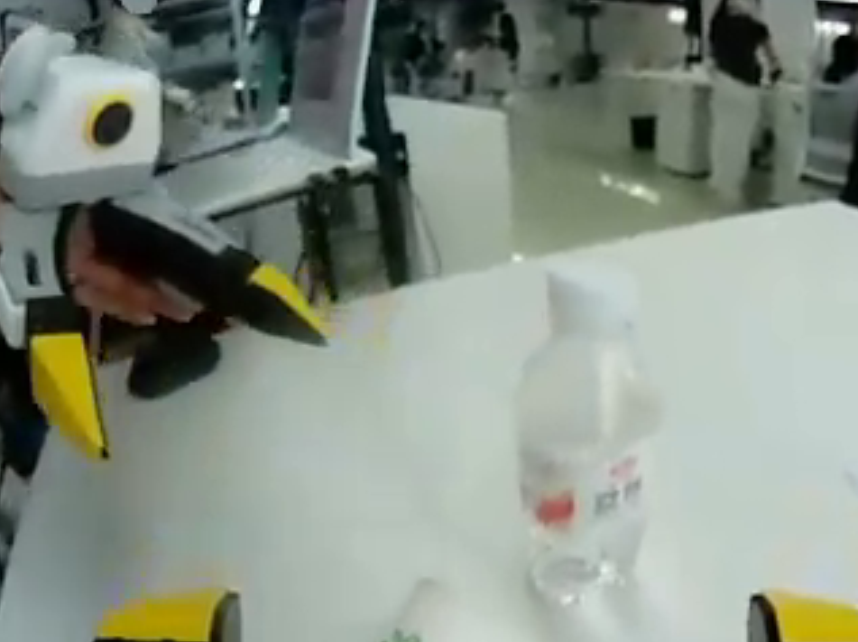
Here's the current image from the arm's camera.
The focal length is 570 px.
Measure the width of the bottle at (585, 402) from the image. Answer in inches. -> 2.0 inches
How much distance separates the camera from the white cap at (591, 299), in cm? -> 19.6 centimetres
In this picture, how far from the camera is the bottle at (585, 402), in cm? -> 20.8 centimetres
